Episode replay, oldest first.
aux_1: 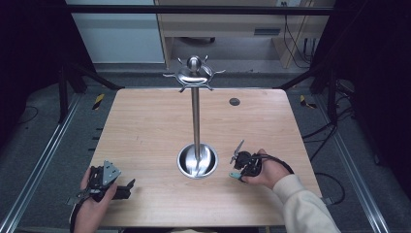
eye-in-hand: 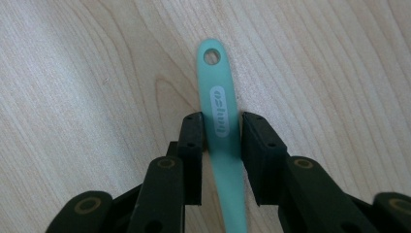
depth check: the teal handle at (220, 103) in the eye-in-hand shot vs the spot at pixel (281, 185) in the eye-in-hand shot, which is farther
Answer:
The teal handle at (220, 103) in the eye-in-hand shot.
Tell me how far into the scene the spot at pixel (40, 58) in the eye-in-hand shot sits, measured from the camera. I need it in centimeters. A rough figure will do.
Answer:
Roughly 11 cm.
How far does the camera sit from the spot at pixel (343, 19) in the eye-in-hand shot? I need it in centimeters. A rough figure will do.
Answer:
Roughly 11 cm.
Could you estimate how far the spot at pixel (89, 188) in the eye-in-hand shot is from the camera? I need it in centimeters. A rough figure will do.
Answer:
Roughly 12 cm.
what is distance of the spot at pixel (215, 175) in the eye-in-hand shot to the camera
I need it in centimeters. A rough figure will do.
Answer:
Roughly 9 cm.
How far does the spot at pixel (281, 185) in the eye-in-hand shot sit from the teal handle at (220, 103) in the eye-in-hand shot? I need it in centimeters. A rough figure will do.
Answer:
Roughly 4 cm.
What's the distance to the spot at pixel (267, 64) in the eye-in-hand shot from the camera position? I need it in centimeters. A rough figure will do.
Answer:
Roughly 11 cm.
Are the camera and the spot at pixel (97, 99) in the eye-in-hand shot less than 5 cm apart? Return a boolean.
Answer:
False
